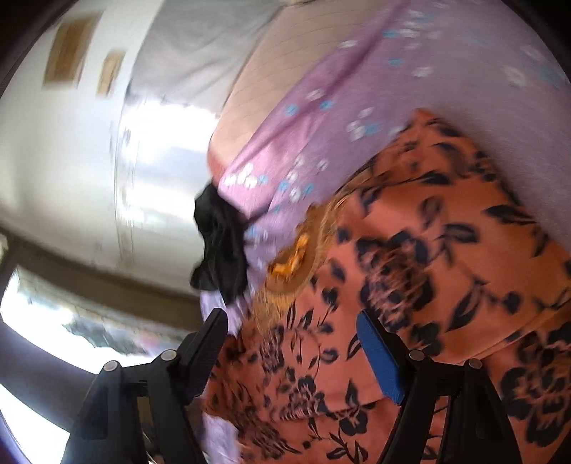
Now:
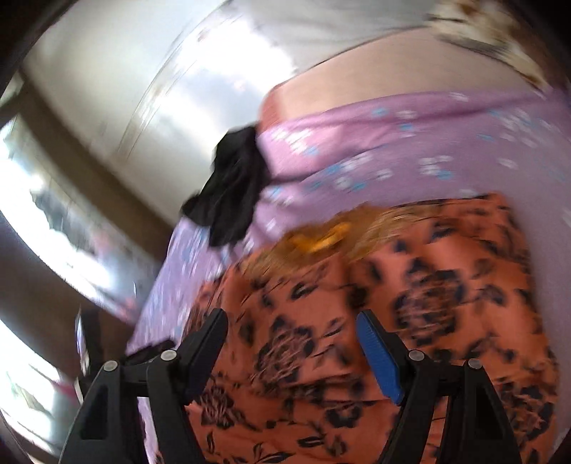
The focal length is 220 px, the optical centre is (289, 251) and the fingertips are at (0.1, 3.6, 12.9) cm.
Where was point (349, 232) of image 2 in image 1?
[308, 241]
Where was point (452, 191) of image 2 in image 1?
[382, 140]
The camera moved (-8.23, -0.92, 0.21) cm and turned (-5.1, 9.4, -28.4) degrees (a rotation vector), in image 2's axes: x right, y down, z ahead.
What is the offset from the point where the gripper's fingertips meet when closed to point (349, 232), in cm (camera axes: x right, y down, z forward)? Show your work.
In image 1: (308, 241)
Lens distortion: small
With the camera's turn undone = (308, 241) rotated by (5.1, -9.4, 28.4) degrees = (281, 224)
Parallax in x = 281 − 349 = -68 px
Pixels from centre = 281 − 289 = -8 px
Depth = (focal length × move right − pixels from centre × move ahead) / parallax = (220 × (-8.23) − (-8) × 0.21) / (-68) = (-1810.6 − (-1.68)) / (-68) = -1808.92 / (-68) = 26.6 cm
Right of the camera ≈ 7.4 cm
Down from the camera ≈ -2.4 cm
Offset = (right, down, depth) − fingertips = (7.4, -2.4, 26.6) − (0.1, 3.6, 12.9) = (7.3, -6.0, 13.7) cm
Between the fingers? no
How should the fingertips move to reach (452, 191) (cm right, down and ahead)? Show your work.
In image 1: (382, 140)
Lens distortion: too large to triangulate
Depth ≈ 21.1 cm
Right of the camera ≈ 20.2 cm
Down from the camera ≈ -7.5 cm
Offset = (right, down, depth) − fingertips = (20.2, -7.5, 21.1) − (0.1, 3.6, 12.9) = (20.1, -11.1, 8.2) cm
Between the fingers? no
